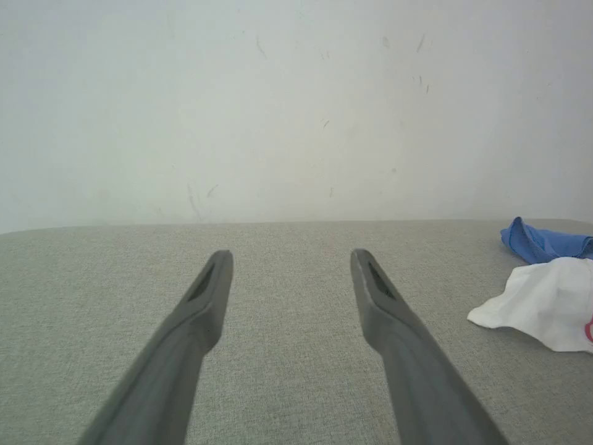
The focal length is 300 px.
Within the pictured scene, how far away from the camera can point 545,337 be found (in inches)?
9.75

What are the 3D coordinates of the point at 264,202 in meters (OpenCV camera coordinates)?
(-0.062, -0.037, 0.582)

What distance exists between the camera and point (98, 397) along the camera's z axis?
0.195 m

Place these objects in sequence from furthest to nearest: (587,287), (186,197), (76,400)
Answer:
(186,197) → (587,287) → (76,400)

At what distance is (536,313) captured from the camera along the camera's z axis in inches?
9.77

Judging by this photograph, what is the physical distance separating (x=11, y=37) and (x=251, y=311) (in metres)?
0.485

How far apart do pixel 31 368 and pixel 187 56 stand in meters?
0.415

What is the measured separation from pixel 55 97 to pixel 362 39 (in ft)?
1.528

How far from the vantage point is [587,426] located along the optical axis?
0.645 feet

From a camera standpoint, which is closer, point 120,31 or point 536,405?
point 536,405

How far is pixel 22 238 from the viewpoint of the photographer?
375 mm

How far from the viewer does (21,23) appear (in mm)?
383

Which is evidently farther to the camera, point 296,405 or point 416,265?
point 416,265

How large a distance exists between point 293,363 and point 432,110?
0.514 meters

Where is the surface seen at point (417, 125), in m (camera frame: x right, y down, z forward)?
(0.224, -0.180, 0.562)

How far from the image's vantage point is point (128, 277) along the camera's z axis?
0.302 metres

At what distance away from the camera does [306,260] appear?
344 millimetres

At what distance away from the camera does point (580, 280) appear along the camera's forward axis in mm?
248

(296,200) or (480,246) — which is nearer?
(480,246)

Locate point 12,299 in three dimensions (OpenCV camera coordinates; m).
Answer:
(-0.251, 0.068, 0.269)

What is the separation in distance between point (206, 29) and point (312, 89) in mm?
179

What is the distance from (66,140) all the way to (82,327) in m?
0.357

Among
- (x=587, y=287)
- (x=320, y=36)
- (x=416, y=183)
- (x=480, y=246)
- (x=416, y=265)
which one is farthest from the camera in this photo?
(x=416, y=183)
